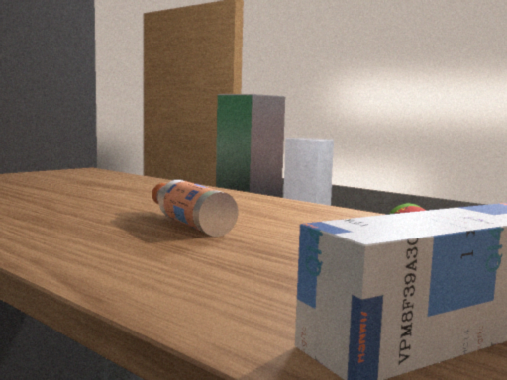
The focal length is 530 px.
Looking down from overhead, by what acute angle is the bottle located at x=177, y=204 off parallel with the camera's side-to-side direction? About 57 degrees.
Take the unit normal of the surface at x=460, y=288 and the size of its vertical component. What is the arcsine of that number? About 0 degrees.
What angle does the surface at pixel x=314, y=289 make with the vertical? About 0 degrees.
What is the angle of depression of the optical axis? About 8 degrees.
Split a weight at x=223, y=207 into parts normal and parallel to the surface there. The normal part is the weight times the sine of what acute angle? About 0 degrees.
